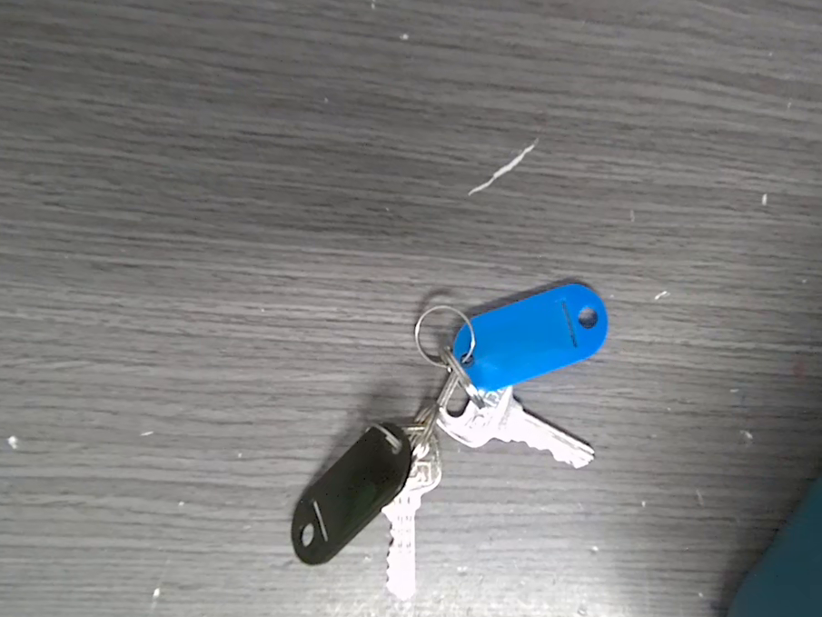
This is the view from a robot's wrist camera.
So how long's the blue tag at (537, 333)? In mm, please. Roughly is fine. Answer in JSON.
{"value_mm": 45}
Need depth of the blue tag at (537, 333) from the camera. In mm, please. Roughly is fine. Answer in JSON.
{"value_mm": 184}
